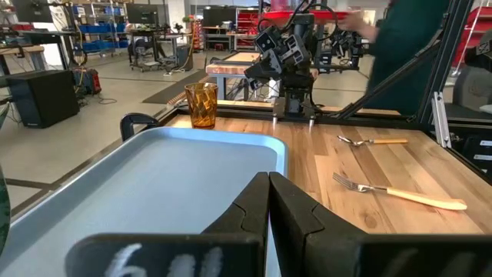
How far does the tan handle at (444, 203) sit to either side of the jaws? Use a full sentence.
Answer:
For the fingers to line up with the tan handle at (444, 203), the hand should shift 30.4 cm to the right.
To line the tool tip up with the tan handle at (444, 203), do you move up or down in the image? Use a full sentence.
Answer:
Per the wrist feed, pointing the jaws at the tan handle at (444, 203) needs a move down.
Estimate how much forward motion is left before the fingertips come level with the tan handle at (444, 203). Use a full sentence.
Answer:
The approach depth from the fingertips to the tan handle at (444, 203) is about 24.1 cm.
